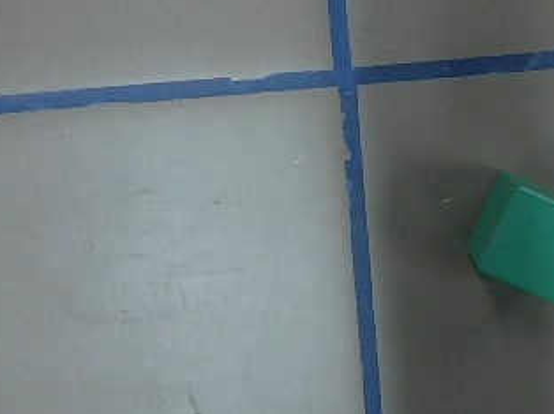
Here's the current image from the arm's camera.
Q1. How far away from the viewer does the spot at pixel column 262, row 221 sit? A rough figure will do.
A1. The depth of the spot at pixel column 262, row 221 is 18 inches.

Q2. Now find how far the spot at pixel column 531, row 384 is from the spot at pixel column 392, row 266. A rough figure will do.
A2. As the crow flies, the spot at pixel column 392, row 266 to the spot at pixel column 531, row 384 is 4 inches.

Q3. Can you estimate how far the spot at pixel column 262, row 221 is from the spot at pixel column 408, row 330? A rough figure will do.
A3. Going straight from the spot at pixel column 408, row 330 to the spot at pixel column 262, row 221 covers 4 inches.

Q4. So how far away from us is the spot at pixel column 531, row 384 in this picture? A rough figure will do.
A4. The distance from the camera to the spot at pixel column 531, row 384 is 19 inches.

Q5. The spot at pixel column 239, row 221: more than 10 inches from the lens or not?
A5. Yes

